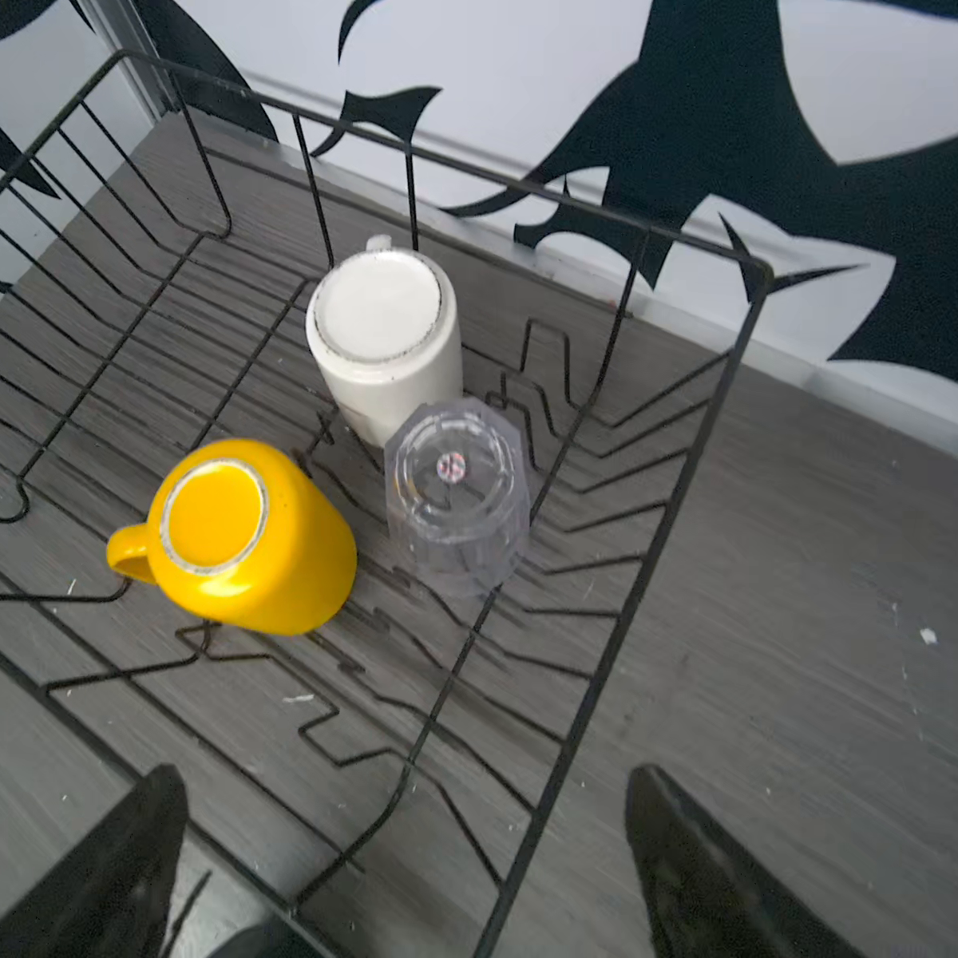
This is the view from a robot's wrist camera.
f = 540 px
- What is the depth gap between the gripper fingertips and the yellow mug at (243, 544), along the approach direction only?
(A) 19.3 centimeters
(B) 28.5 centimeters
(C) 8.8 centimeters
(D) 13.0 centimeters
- (D) 13.0 centimeters
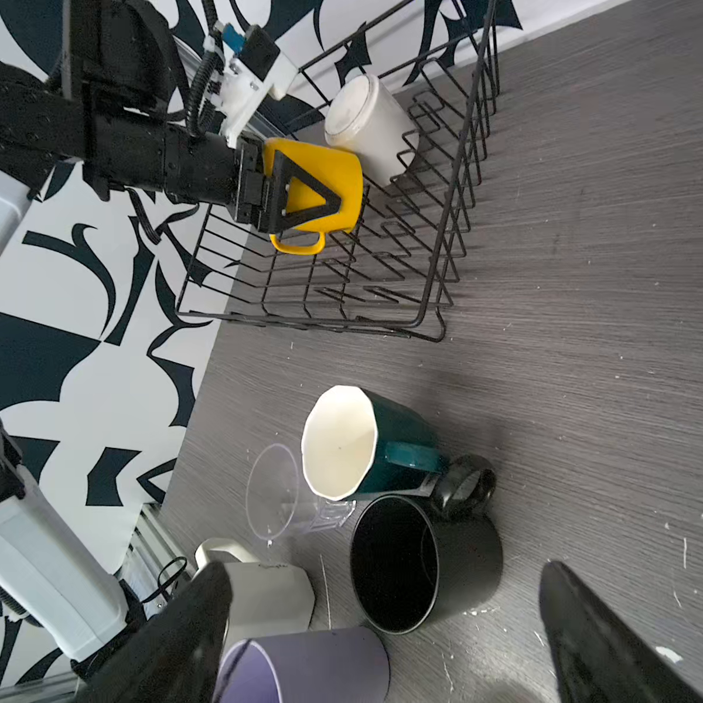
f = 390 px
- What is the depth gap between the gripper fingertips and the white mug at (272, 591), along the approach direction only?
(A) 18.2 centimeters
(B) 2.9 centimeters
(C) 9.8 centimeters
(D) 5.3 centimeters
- (A) 18.2 centimeters
